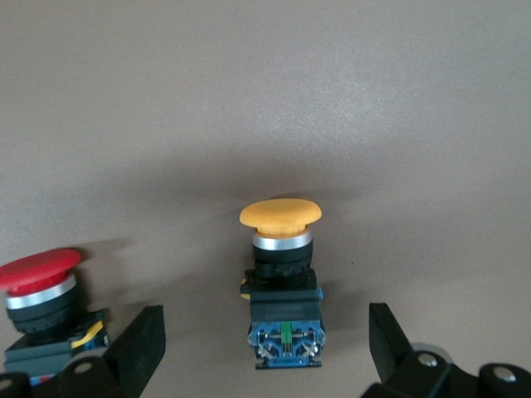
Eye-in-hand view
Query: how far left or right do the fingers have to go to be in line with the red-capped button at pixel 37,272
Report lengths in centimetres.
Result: 11.0 cm left
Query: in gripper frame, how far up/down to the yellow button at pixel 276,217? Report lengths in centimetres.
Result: 4.3 cm up
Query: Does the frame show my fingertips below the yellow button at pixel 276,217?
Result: yep
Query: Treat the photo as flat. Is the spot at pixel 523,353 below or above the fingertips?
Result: below
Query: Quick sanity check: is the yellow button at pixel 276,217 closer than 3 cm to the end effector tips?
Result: nope
